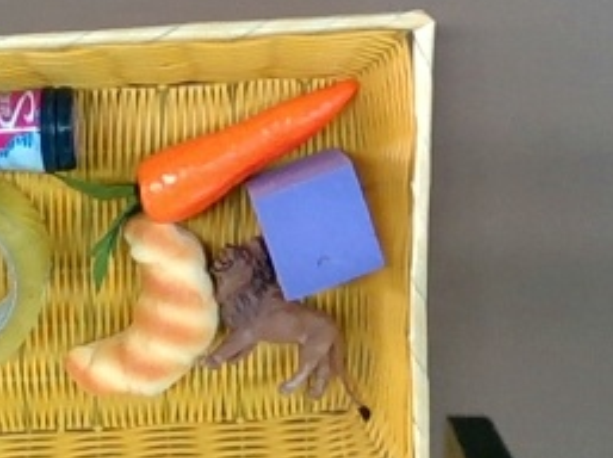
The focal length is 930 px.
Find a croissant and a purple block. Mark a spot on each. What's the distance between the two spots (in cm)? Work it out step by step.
Croissant: at (137, 361), depth ≈ 54.3 cm
Purple block: at (313, 211), depth ≈ 51.7 cm
Gap across the image ≈ 13.7 cm
Depth gap = 54.3 - 51.7 = 2.6 cm
Distance = √(gap across the image² + depth gap²) = √(13.7² + 2.6²) = 13.9 cm
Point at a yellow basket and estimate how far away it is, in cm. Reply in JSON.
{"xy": [15, 456], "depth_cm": 56.6}
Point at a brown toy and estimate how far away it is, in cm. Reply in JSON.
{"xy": [254, 311], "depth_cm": 55.0}
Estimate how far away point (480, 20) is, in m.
0.56
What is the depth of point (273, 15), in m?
0.55
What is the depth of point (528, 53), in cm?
56.3
